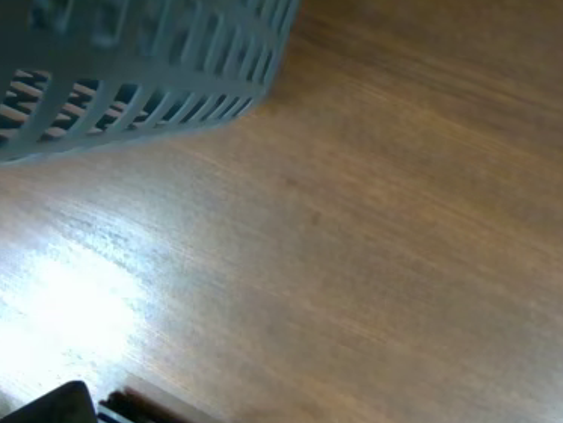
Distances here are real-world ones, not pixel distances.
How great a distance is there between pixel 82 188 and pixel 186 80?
0.790 ft

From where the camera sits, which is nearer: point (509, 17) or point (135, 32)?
point (135, 32)

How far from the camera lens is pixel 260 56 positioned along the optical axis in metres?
0.289

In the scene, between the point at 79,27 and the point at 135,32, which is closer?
the point at 79,27

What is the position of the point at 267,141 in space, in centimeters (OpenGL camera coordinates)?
(-0.9, 5.1, -36.3)

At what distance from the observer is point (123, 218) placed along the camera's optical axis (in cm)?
40.9

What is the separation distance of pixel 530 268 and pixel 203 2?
257 mm

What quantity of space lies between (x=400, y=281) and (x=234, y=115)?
0.160 m

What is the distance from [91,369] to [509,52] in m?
0.414

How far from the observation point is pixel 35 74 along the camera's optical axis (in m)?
0.137

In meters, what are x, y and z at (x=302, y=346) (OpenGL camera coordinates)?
(0.017, -0.103, -0.372)

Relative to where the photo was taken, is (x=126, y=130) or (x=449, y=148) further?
(x=449, y=148)

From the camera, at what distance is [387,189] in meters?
0.338

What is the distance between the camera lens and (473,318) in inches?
12.89

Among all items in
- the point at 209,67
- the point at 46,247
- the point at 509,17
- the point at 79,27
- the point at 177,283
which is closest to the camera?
the point at 79,27

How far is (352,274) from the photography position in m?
0.353

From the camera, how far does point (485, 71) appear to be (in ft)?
1.013

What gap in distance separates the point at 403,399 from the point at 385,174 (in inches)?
6.57

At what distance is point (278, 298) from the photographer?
1.226 ft

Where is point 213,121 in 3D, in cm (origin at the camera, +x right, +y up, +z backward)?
(-3.7, 5.0, -28.5)

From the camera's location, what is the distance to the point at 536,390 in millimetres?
318

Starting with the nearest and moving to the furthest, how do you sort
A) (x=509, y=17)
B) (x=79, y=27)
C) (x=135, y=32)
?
1. (x=79, y=27)
2. (x=135, y=32)
3. (x=509, y=17)

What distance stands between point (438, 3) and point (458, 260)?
171mm
